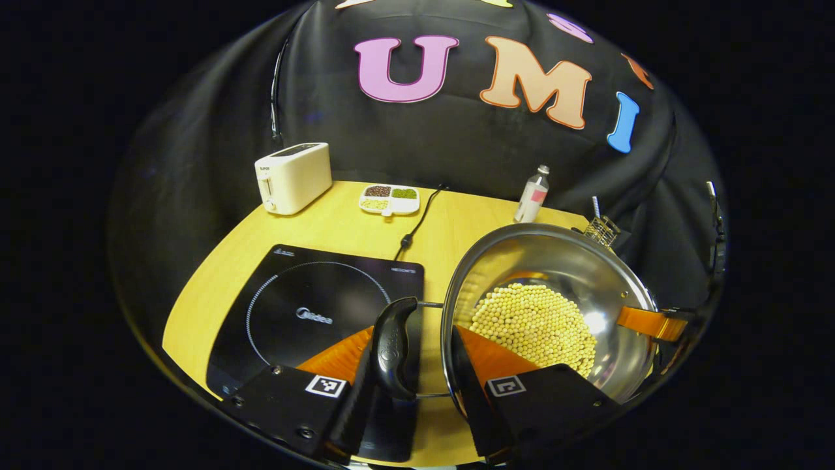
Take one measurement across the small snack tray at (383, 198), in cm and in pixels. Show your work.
Actual size ≈ 14.8 cm
Edge pixels: (359, 200), (419, 200)
Apparent size = 419 − 359 = 60 px
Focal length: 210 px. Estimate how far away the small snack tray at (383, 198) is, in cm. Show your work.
Depth = focal length × actual size / apparent size = 210 × 14.8 / 60 = 51.8 cm
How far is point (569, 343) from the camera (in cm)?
14.9
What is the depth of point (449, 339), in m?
0.104
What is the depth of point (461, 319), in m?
0.163
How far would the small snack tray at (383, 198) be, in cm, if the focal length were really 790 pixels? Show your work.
Depth = focal length × actual size / apparent size = 790 × 14.8 / 60 = 194.9 cm
